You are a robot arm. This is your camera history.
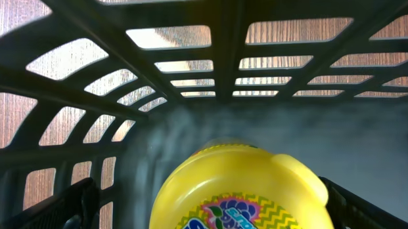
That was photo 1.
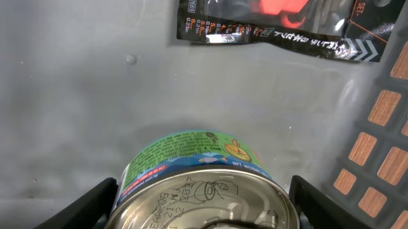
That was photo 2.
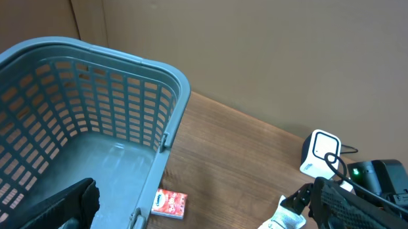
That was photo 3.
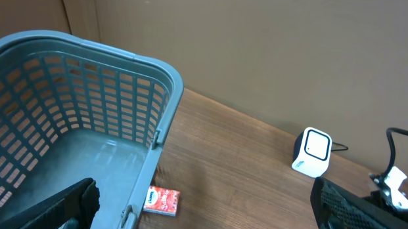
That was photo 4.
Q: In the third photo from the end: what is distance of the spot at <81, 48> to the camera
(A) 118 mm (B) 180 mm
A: (A) 118 mm
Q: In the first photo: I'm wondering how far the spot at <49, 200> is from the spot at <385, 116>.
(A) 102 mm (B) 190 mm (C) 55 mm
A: (B) 190 mm
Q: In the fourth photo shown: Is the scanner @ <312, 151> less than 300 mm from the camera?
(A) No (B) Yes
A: (A) No
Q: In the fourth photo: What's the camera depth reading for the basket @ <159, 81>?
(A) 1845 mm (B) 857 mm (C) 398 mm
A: (C) 398 mm
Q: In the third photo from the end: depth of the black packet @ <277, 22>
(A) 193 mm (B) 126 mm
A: (B) 126 mm
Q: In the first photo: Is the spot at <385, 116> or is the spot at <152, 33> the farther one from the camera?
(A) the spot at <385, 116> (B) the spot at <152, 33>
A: (B) the spot at <152, 33>
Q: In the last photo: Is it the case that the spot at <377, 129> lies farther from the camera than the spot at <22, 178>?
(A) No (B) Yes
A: (B) Yes
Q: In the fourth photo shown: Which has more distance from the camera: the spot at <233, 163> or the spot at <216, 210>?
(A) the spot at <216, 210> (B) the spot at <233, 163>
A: (B) the spot at <233, 163>
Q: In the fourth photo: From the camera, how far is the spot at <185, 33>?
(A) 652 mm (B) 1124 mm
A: (A) 652 mm
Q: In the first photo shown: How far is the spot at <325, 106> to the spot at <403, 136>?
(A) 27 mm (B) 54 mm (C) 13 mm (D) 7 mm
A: (B) 54 mm
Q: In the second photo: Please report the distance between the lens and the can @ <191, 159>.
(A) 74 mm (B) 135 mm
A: (A) 74 mm
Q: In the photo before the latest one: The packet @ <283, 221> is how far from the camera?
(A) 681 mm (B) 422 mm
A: (B) 422 mm
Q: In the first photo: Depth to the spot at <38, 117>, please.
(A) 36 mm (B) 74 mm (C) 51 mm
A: (B) 74 mm
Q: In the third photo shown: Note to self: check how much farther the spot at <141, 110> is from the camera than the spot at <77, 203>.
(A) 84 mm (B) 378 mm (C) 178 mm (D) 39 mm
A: (B) 378 mm
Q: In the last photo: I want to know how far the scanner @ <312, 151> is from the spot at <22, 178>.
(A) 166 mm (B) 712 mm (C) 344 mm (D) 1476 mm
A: (B) 712 mm
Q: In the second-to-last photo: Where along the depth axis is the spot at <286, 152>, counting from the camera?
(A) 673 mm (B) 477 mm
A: (A) 673 mm
